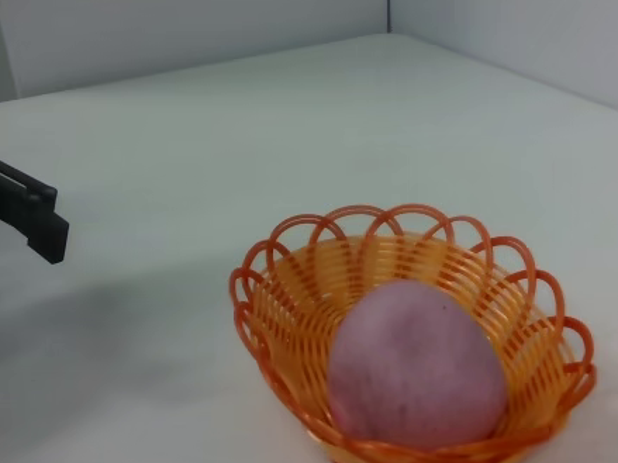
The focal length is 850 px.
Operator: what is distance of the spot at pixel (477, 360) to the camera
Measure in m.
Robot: 0.307
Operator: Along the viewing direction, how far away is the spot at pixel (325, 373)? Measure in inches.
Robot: 12.9
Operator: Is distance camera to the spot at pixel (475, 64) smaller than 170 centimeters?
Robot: yes
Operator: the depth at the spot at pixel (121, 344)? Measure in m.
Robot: 0.403
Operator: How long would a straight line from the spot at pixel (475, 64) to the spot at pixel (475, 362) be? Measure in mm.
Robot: 524
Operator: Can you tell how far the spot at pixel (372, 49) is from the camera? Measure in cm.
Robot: 85.5
